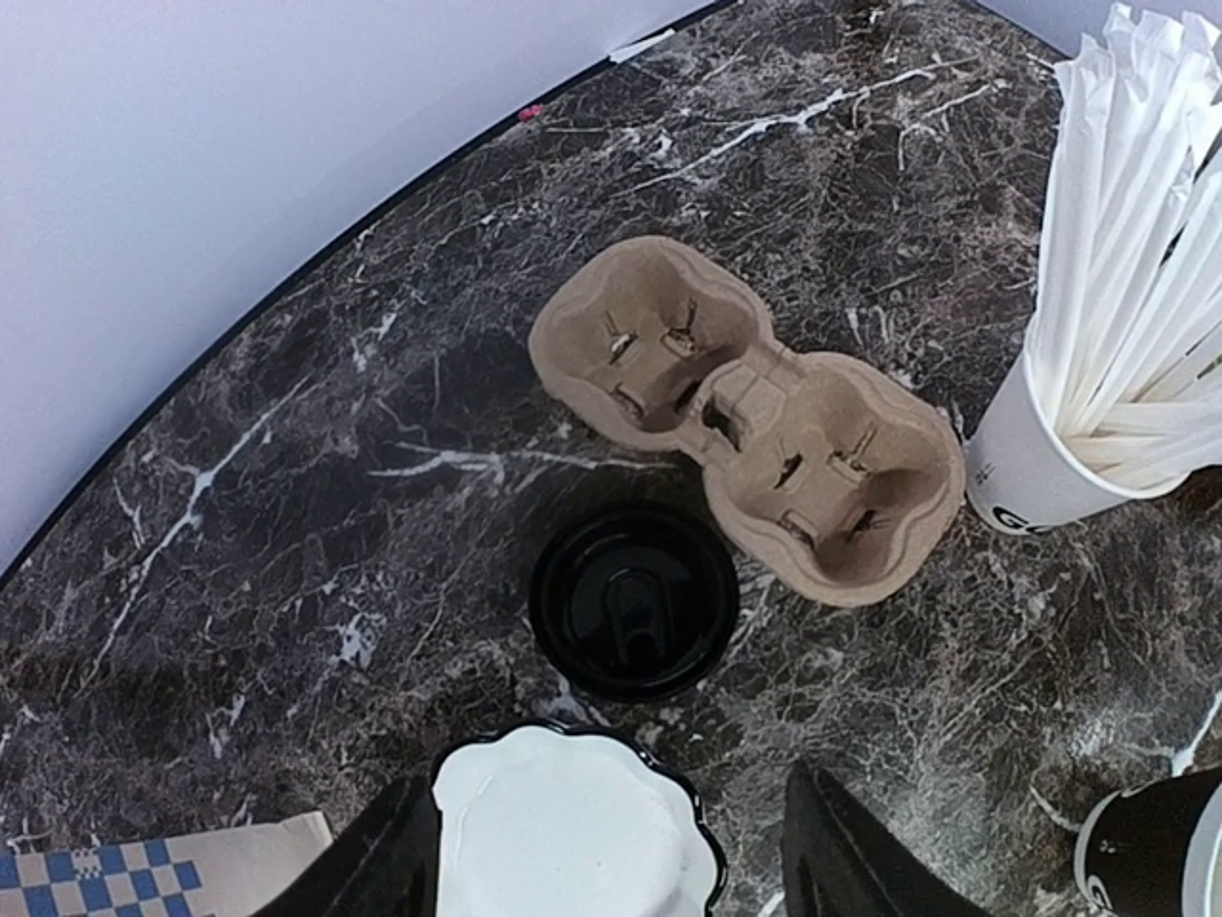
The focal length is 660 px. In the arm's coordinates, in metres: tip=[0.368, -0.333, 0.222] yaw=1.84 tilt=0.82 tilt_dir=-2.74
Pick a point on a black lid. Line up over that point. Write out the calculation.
Black lid: at (634, 598)
Where the gripper would land: (673, 747)
Gap right in the image ≈ -0.015 m
Gap up in the image ≈ 0.067 m
Image right, in the arm's axes = (cos(yaw), sin(yaw)) = (cos(1.84), sin(1.84)) = (-0.266, 0.964)
Image up, in the arm's axes = (-sin(yaw), cos(yaw)) = (-0.964, -0.266)
Move = gap right × image right + gap up × image up = -0.015 × (-0.266, 0.964) + 0.067 × (-0.964, -0.266) = (-0.061, -0.032) m
Goal = tip + move = (0.368, -0.333) + (-0.061, -0.032) = (0.307, -0.365) m
Length of the move = √((-0.061)² + (-0.032)²) = 0.069 m
Lined up to begin with (within 0.02 m)? 0.069 ≥ 0.02, so no
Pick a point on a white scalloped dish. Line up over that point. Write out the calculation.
White scalloped dish: at (564, 831)
Where the gripper would land: (673, 747)
Gap right in the image ≈ -0.050 m
Gap up in the image ≈ -0.040 m
Image right, in the arm's axes = (cos(yaw), sin(yaw)) = (cos(1.84), sin(1.84)) = (-0.266, 0.964)
Image up, in the arm's axes = (-sin(yaw), cos(yaw)) = (-0.964, -0.266)
Move = gap right × image right + gap up × image up = -0.050 × (-0.266, 0.964) + (-0.040) × (-0.964, -0.266) = (0.052, -0.038) m
Goal = tip + move = (0.368, -0.333) + (0.052, -0.038) = (0.420, -0.371) m
Length of the move = √(0.052² + (-0.038)²) = 0.064 m
Lined up to begin with (within 0.02 m)? 0.064 ≥ 0.02, so no
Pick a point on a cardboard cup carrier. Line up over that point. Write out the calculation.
Cardboard cup carrier: at (757, 411)
Where the gripper would land: (673, 747)
Gap right in the image ≈ 0.045 m
Gap up in the image ≈ 0.142 m
Image right, in the arm's axes = (cos(yaw), sin(yaw)) = (cos(1.84), sin(1.84)) = (-0.266, 0.964)
Image up, in the arm's axes = (-sin(yaw), cos(yaw)) = (-0.964, -0.266)
Move = gap right × image right + gap up × image up = 0.045 × (-0.266, 0.964) + 0.142 × (-0.964, -0.266) = (-0.149, 0.006) m
Goal = tip + move = (0.368, -0.333) + (-0.149, 0.006) = (0.219, -0.327) m
Length of the move = √((-0.149)² + 0.006²) = 0.149 m
Lined up to begin with (within 0.02 m)? 0.149 ≥ 0.02, so no
